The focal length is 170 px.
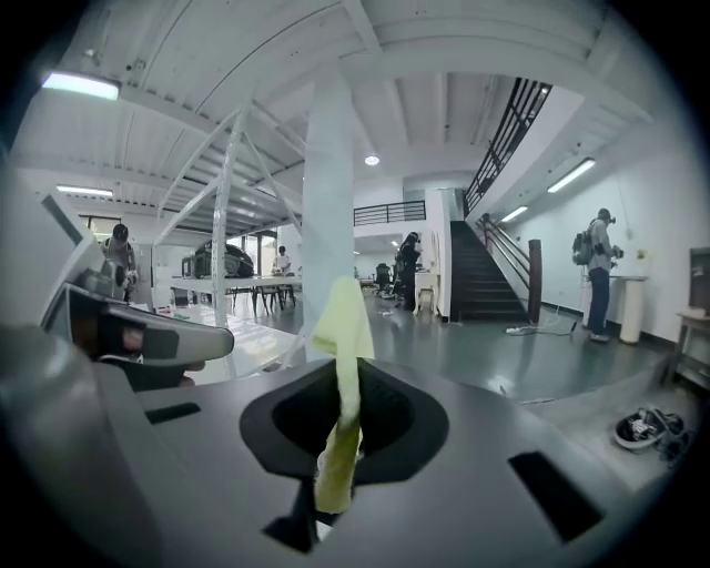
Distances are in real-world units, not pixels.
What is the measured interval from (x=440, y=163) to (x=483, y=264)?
3539 millimetres

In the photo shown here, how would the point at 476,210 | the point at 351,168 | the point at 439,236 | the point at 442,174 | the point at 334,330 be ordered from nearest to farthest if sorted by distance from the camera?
the point at 334,330 < the point at 351,168 < the point at 439,236 < the point at 476,210 < the point at 442,174

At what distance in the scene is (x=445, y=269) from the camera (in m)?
2.353

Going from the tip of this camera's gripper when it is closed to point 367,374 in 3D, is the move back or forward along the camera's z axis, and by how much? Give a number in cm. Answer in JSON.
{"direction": "back", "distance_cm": 2.3}

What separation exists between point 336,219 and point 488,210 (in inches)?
176.45

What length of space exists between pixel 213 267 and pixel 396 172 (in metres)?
6.117

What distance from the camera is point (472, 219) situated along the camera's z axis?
4.232 meters

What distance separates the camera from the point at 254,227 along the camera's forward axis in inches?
48.26

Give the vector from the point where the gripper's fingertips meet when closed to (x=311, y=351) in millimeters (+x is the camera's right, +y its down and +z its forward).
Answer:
(-230, 369, 784)

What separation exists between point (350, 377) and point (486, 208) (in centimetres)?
495.2

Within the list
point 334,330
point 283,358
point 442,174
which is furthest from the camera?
point 442,174

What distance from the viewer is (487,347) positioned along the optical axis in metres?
1.500

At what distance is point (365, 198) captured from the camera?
6.153 meters

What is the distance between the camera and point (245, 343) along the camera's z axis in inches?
35.13

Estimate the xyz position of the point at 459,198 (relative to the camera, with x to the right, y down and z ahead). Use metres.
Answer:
(3.603, -2.663, 4.763)

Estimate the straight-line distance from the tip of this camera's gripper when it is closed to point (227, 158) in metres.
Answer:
0.813

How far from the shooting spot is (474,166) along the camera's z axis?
3.897 meters

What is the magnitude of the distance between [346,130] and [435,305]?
2888 millimetres

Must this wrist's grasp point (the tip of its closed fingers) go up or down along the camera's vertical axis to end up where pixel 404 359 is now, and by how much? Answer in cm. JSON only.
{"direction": "down", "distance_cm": 80.9}

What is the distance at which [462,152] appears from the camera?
3923 millimetres

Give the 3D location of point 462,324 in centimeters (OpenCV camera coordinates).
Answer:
(164.8, 71.7, 221.2)

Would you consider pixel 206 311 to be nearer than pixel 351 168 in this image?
No

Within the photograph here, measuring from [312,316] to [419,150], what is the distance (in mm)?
6102

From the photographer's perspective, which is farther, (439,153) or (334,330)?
(439,153)

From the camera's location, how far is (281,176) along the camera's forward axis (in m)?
1.189

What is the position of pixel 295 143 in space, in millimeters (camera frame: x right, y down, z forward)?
(-364, -850, 868)

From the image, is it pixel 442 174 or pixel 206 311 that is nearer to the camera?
pixel 206 311
